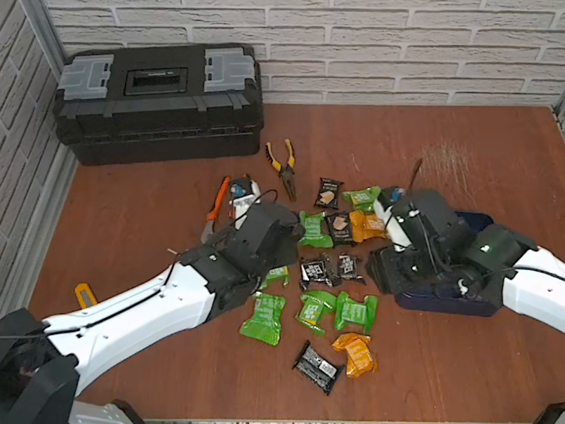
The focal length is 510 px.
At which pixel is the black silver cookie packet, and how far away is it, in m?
(309, 272), 0.936 m
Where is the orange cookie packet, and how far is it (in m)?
(358, 349), 0.855 m
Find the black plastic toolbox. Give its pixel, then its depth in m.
(144, 103), 0.994 m
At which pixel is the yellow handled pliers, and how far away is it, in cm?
(292, 158), 111.6 cm
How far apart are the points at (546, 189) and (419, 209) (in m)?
0.608
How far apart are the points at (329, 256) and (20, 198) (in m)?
0.632
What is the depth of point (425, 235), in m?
0.632
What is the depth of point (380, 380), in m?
0.842
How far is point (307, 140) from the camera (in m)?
1.173
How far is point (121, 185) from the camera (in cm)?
107.2
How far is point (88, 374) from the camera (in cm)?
45.5
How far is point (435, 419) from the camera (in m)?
0.804
